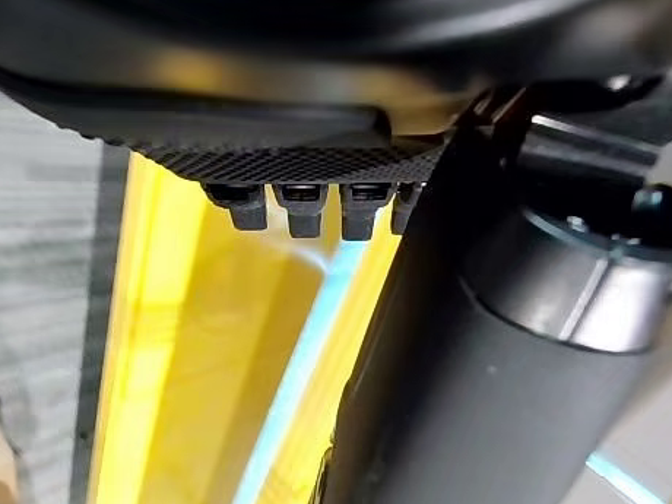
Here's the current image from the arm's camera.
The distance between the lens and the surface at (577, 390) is 56 millimeters.
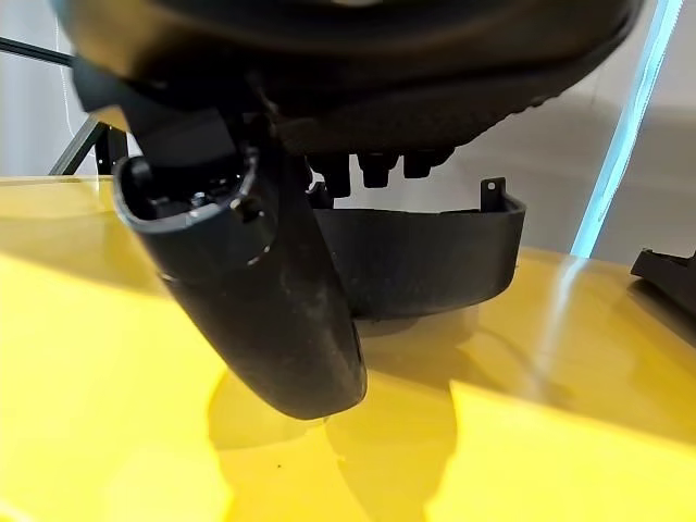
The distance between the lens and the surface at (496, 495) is 83 millimeters.
